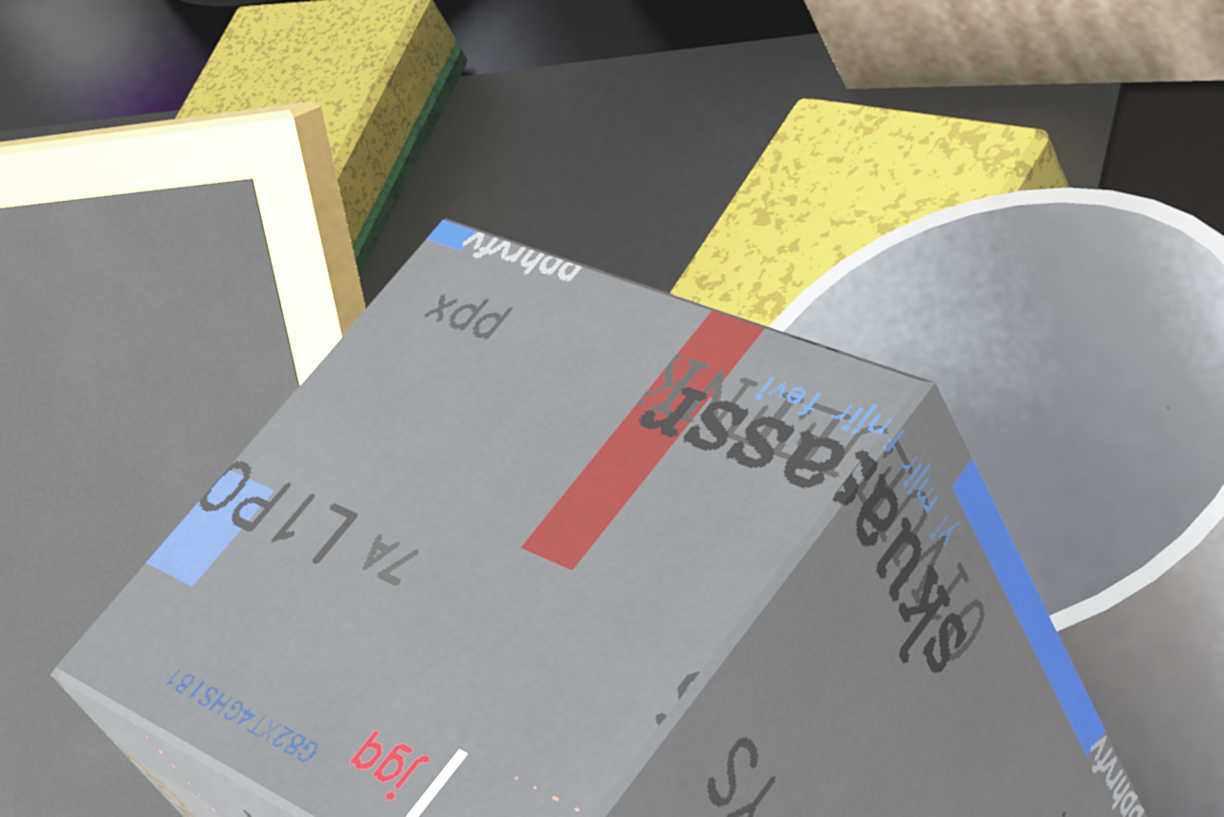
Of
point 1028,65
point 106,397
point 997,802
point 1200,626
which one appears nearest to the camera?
point 997,802

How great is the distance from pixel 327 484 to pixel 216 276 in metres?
0.12

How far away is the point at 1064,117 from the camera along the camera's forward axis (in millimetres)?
597

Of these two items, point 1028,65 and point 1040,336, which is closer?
point 1040,336

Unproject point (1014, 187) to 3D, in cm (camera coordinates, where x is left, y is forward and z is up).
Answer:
(-7.8, 53.4, 4.3)

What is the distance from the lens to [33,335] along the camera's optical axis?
42.8 centimetres

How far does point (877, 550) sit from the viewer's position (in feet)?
0.89

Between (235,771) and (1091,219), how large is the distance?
19.9 centimetres

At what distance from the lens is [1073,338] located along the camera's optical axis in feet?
1.46

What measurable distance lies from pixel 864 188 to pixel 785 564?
29.4 cm

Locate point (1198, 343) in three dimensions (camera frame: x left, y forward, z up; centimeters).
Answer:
(-9.1, 42.8, 1.0)

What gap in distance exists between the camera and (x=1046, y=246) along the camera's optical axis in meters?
0.43

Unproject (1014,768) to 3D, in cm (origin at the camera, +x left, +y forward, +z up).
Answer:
(-4.4, 30.0, -3.9)

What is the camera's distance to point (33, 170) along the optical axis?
16.49 inches

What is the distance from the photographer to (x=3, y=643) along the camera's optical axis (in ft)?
1.48

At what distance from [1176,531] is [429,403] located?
208 mm

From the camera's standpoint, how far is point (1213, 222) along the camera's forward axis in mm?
562

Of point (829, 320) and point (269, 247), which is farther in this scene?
point (829, 320)

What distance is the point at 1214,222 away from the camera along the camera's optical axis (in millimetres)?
562

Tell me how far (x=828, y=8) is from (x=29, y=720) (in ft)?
0.84

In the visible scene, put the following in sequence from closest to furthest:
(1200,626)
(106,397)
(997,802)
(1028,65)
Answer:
(997,802) < (1200,626) < (106,397) < (1028,65)

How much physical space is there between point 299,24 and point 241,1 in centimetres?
6.3
